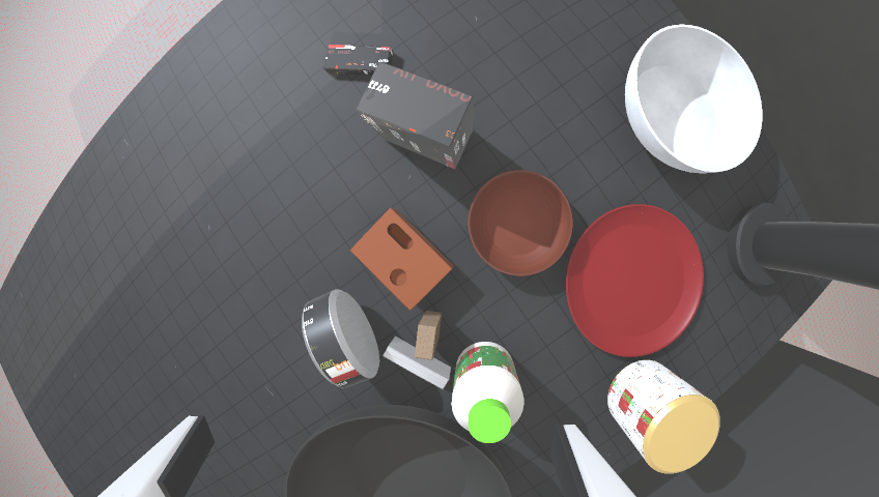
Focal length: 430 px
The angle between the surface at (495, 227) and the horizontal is 0°.
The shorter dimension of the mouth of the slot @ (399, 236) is 0.012 m.
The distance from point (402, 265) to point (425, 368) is 0.093 m.
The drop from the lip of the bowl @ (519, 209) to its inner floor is 0.025 m.
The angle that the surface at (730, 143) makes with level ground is 72°.
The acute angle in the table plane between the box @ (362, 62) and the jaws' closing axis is 9°.
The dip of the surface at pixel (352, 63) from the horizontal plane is 2°.
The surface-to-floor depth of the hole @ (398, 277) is 0.006 m.
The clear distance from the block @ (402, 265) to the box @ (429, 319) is 0.012 m.
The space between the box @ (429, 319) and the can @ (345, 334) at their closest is 0.041 m.
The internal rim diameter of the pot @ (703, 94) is 0.134 m.
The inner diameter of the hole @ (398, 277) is 0.015 m.
